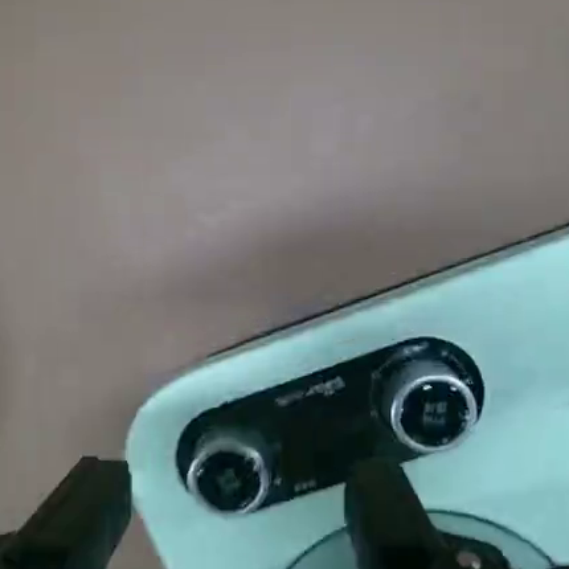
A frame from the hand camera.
0.7in of clearance, enough for the small round knob at [430, 408]? True or false? false
